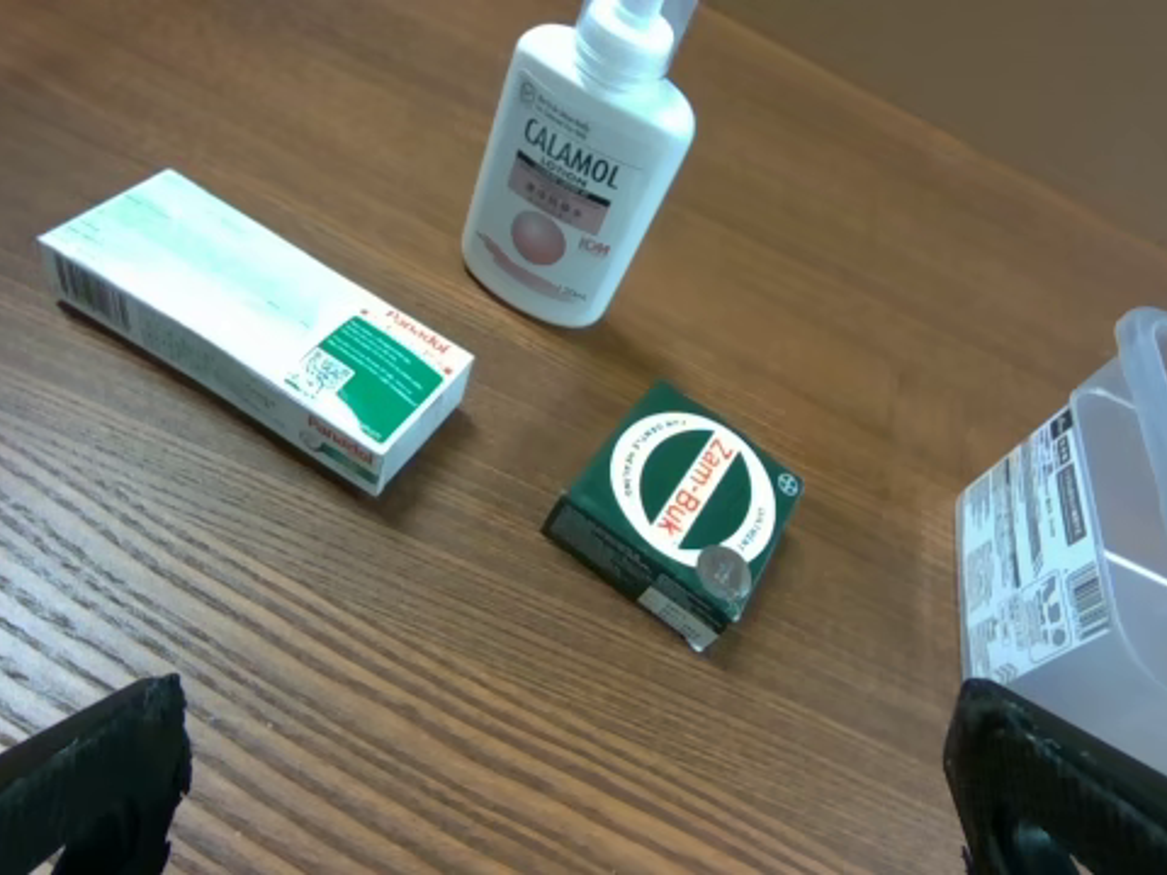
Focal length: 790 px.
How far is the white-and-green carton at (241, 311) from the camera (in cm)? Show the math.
Real size: about 12.2 cm
Opposite edges: (84, 213), (433, 431)
Size in the image = sqrt((433 - 84)^2 + (431 - 213)^2) = 411 px
Distance from the camera = focal length * real size / size in the image = 790 * 12.2 / 411 = 23.5 cm
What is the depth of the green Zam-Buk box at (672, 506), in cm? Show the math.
Real size: about 6.1 cm
Opposite edges: (600, 451), (760, 573)
Size in the image = sqrt((760 - 600)^2 + (573 - 451)^2) = 201 px
Distance from the camera = focal length * real size / size in the image = 790 * 6.1 / 201 = 24.0 cm
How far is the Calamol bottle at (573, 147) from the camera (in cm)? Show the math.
Real size: about 6.2 cm
Opposite edges: (495, 126), (675, 176)
Size in the image = sqrt((675 - 495)^2 + (176 - 126)^2) = 187 px
Distance from the camera = focal length * real size / size in the image = 790 * 6.2 / 187 = 26.2 cm
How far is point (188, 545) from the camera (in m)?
0.212
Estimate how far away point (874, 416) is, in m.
0.339
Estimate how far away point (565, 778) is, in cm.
20.8
